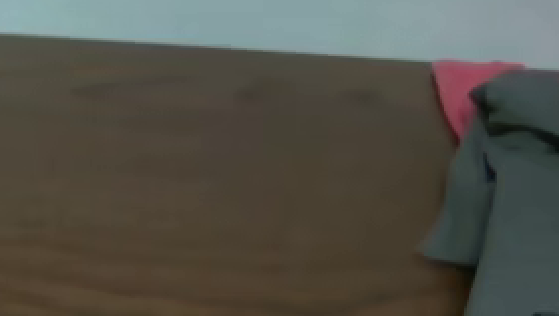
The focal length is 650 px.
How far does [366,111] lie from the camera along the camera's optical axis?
0.526m

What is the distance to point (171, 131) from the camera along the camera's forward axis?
470 mm

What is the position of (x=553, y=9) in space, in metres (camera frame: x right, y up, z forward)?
(0.230, 0.127, 0.581)

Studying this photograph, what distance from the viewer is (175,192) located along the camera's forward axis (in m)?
0.408

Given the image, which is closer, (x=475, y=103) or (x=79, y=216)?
(x=79, y=216)

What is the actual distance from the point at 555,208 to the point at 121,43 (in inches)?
15.65

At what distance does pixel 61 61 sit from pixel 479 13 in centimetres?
36.4

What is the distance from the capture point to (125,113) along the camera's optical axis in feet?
1.582

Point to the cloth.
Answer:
(465, 83)

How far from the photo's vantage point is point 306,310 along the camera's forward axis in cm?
33.8

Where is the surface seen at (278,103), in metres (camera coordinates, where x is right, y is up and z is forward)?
(-0.002, 0.043, 0.523)

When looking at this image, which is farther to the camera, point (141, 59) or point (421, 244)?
point (141, 59)

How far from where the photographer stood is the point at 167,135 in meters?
0.464

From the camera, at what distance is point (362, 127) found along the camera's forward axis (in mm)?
503

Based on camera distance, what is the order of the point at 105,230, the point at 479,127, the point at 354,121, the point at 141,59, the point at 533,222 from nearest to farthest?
the point at 533,222
the point at 105,230
the point at 479,127
the point at 354,121
the point at 141,59

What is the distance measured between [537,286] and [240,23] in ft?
1.193

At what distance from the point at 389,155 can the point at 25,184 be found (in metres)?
0.248

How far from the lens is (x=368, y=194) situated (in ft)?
1.415
